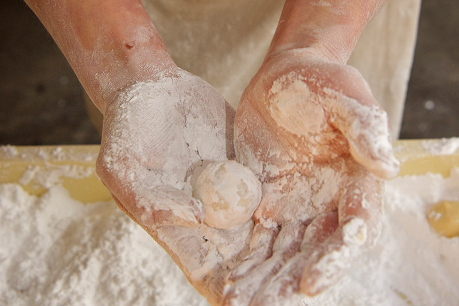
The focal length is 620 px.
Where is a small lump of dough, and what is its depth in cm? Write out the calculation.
Location: (228, 194)
Edge pixels: (224, 161), (232, 228)
Apparent span = √((232 - 224)² + (228 - 161)²) = 67 px
Real span ≈ 4.1 cm
Depth = focal length · real span / apparent span = 620 · 4.1 / 67 = 37.9 cm
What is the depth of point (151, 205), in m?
0.351
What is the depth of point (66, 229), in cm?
48.3
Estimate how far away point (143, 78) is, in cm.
40.5
